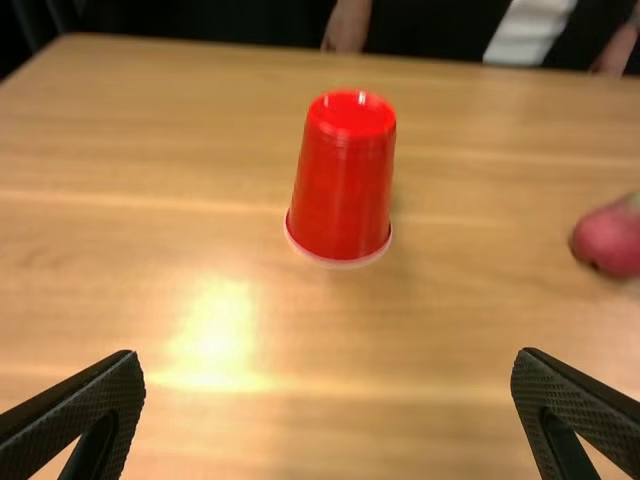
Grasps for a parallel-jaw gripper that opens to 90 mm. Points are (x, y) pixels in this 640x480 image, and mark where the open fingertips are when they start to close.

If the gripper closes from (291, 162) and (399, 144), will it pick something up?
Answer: Yes

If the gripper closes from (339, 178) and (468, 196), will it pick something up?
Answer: No

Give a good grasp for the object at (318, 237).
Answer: [[286, 149], [407, 164]]

